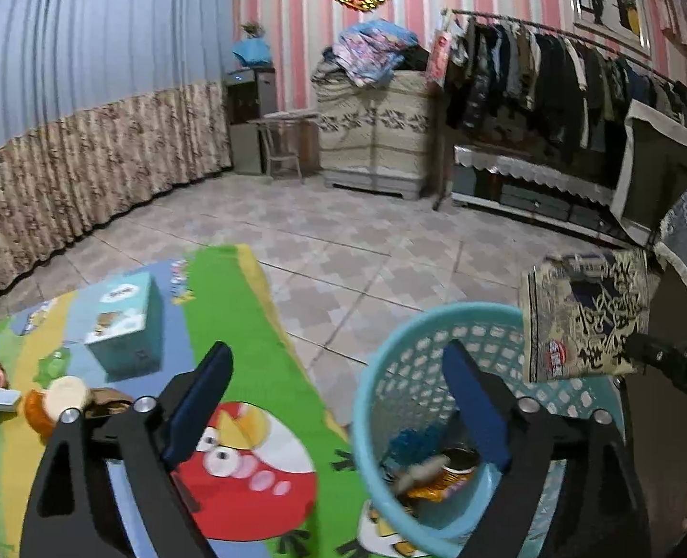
Distance of the covered cabinet at x=374, y=129 from the lens in feet?

5.7 ft or so.

I want the one farther from the camera, the clothes rack at x=551, y=72 or the light blue plastic basket at x=383, y=359.

The clothes rack is more distant.

Order the cartoon play mat at x=240, y=315 and the teal tissue box at x=125, y=315 by distance to the camera: which is closest?

Closer: the teal tissue box

Given the flat patterned snack packet at x=584, y=315 and pixel x=128, y=86, return the one closer to the camera.

That's the flat patterned snack packet at x=584, y=315.

I need the actual distance from the light blue plastic basket at x=383, y=359 to the teal tissue box at x=125, y=315, not the on-screen one. Give it in feet.

Around 0.8 ft, point to point.

Roughly how far is pixel x=404, y=312 from the clothes rack at x=551, y=72 in the actual scene in feet?

That's roughly 5.1 ft.

Find the distance between pixel x=383, y=185 and the camera. Give it in feet.

6.4 ft from the camera.

Find the distance between pixel x=412, y=114 and the flat patterned snack packet at x=584, y=315. Give it in feet.

Just about 5.9 ft.

